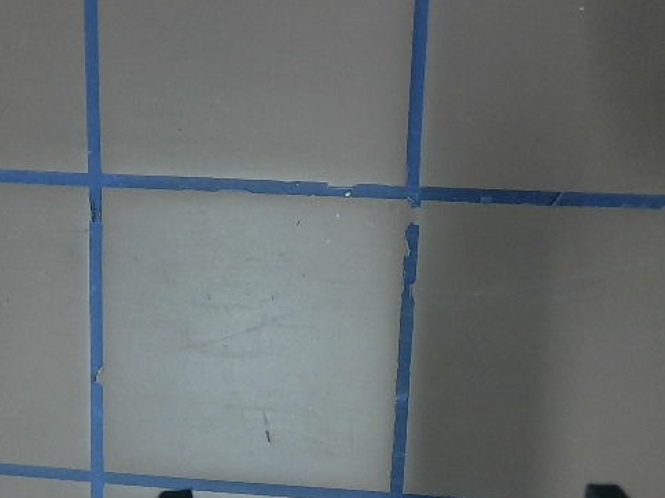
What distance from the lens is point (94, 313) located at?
494mm

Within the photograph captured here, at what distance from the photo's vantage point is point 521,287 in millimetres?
466

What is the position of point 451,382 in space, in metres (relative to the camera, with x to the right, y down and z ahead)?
(0.090, 0.101, 0.478)

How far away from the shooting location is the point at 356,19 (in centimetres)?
45.5

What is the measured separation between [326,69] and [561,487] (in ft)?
1.185

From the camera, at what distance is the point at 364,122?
46.2 cm

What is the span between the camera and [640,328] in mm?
463

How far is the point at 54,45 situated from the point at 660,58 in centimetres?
43.2

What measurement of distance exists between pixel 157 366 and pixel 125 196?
0.438 ft

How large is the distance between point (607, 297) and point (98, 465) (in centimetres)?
41.7

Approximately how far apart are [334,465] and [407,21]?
33.7cm

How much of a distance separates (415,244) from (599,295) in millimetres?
139

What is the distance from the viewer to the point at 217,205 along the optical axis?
47.6cm

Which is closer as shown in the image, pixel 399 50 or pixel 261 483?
pixel 399 50

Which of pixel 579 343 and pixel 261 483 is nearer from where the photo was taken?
pixel 579 343

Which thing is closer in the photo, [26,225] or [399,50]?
[399,50]

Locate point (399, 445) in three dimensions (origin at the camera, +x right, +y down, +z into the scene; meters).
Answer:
(0.051, 0.152, 0.486)

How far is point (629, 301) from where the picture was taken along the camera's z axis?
0.461 m

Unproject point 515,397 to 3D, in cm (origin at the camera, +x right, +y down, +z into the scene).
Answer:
(13.8, 11.2, 47.5)

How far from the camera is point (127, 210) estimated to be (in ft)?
1.583

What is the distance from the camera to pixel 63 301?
0.494 meters
